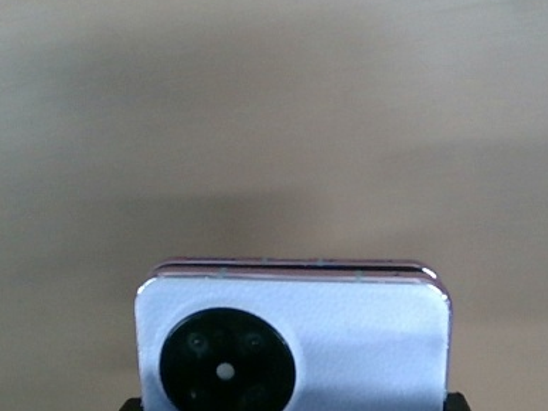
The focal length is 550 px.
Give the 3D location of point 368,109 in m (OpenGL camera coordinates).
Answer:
(0.041, 0.041, -0.231)

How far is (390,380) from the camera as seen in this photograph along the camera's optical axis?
0.415ft

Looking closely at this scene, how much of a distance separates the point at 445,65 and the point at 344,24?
0.045 metres

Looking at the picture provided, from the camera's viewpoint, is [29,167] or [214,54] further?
[29,167]

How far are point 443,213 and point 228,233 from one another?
0.099 m

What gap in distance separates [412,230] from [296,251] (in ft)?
0.179

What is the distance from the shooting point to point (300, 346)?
0.418 ft

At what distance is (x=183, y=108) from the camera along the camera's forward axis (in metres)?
0.239

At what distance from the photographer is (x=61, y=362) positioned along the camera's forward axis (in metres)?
0.286

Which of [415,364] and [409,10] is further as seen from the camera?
[409,10]

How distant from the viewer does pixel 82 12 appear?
231mm

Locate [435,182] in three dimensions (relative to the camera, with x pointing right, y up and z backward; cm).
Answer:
(7.2, 1.0, -23.8)

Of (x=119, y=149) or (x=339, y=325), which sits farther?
(x=119, y=149)

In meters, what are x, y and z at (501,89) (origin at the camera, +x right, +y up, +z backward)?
(0.096, 0.049, -0.223)

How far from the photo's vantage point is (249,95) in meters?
0.235

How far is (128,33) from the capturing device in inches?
9.12

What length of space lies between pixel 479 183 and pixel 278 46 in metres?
0.106

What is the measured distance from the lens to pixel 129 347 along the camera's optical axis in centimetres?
28.0

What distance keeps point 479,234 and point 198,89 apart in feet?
0.461

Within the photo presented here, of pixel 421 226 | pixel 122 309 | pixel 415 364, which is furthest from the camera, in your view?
pixel 122 309

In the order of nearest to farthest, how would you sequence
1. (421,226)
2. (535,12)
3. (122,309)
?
(535,12) → (421,226) → (122,309)

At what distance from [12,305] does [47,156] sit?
3.13 inches

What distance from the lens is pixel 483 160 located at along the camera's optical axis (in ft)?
0.765
